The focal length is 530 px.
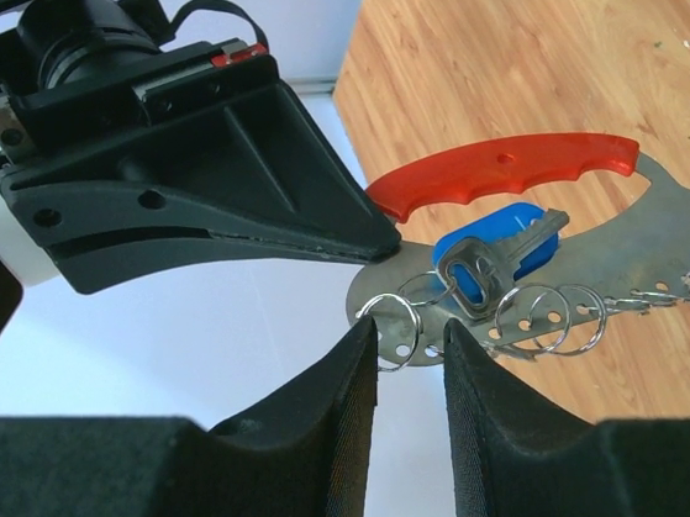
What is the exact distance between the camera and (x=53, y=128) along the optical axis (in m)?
0.189

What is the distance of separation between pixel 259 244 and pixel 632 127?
385 millimetres

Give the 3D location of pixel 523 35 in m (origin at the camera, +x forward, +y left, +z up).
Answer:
(0.534, -0.187, 0.233)

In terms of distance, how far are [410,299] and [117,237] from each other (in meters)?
0.107

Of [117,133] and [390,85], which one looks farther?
[390,85]

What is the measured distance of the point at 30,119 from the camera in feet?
0.599

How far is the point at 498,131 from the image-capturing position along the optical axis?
1.968 ft

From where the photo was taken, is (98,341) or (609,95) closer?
(609,95)

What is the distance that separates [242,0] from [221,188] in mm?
778

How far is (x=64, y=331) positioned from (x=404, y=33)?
2.056ft

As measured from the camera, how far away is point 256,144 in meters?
0.196

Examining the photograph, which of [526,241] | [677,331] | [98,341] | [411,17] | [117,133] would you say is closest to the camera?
[526,241]

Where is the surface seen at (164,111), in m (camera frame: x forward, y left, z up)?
(0.191, 0.061, 0.051)

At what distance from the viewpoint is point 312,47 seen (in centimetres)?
98.1

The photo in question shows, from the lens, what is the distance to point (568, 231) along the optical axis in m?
0.525

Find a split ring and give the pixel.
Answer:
[395,328]

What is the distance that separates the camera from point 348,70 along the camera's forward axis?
95.2 cm

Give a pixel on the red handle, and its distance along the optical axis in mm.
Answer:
[507,169], 196 mm

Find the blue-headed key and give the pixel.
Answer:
[490,238]

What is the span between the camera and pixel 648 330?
45.5 cm
